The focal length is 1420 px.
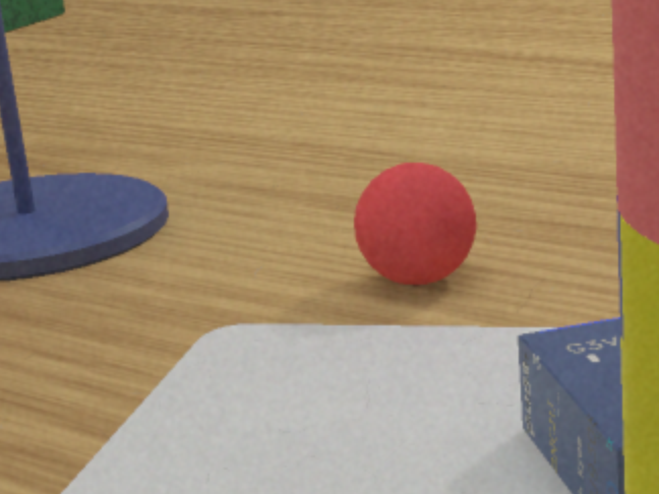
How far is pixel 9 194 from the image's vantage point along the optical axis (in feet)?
2.699

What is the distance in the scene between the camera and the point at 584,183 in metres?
0.787

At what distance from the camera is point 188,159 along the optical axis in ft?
2.999

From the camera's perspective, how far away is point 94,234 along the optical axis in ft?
2.413

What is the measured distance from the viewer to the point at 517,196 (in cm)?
77.7

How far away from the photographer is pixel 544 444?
0.485 meters
